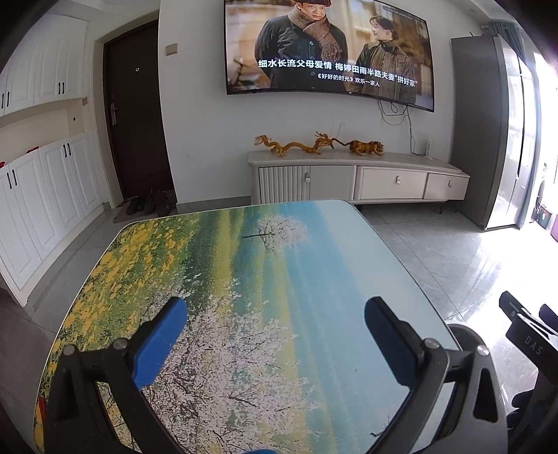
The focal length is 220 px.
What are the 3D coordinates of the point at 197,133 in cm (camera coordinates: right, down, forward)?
(-52.3, -67.1, 124.0)

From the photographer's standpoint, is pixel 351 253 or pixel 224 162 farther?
pixel 224 162

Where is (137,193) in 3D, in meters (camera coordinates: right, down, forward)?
(-1.505, -0.455, 1.947)

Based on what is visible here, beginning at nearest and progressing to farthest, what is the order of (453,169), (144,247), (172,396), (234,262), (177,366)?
(172,396) < (177,366) < (234,262) < (144,247) < (453,169)

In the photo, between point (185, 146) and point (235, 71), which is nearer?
point (235, 71)

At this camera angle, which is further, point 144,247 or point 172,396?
point 144,247

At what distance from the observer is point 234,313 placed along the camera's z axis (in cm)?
24.9

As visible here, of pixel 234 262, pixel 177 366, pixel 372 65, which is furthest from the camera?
pixel 372 65

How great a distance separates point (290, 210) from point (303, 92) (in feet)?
3.44

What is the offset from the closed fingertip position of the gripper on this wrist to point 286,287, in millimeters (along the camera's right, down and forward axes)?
(14, 35, 153)

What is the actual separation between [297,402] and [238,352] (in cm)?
8.3

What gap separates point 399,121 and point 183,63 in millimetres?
1590

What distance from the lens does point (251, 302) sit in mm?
263

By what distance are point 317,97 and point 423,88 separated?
887 mm

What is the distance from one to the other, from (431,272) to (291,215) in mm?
923

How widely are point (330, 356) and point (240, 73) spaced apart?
1.37m

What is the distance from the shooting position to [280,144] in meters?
1.32

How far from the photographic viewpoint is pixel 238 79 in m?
1.01

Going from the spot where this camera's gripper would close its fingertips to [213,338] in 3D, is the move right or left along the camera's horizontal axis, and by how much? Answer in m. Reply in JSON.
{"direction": "left", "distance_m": 0.071}

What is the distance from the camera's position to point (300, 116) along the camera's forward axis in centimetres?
122.1

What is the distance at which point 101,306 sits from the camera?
0.800 feet

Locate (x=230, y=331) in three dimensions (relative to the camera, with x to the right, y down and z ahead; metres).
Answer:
(-0.053, 0.111, 0.227)

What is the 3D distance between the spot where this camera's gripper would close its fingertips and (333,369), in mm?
127

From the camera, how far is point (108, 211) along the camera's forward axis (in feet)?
5.81

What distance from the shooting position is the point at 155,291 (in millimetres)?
280

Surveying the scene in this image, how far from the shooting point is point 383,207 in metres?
1.50

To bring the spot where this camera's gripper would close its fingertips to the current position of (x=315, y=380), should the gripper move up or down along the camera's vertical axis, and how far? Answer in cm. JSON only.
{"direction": "down", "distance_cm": 10.7}
